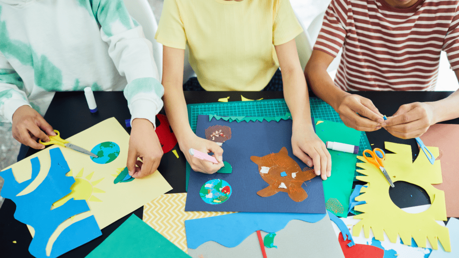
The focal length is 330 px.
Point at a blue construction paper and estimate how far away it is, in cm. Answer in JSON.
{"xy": [238, 226], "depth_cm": 61.0}
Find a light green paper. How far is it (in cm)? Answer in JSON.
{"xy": [339, 165], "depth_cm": 70.2}
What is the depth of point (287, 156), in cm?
72.4
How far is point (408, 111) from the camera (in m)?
0.724
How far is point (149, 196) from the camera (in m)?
0.657
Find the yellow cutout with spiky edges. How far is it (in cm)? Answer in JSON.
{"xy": [394, 214], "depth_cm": 61.5}
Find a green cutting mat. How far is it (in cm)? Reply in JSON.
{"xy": [268, 111], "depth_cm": 84.3}
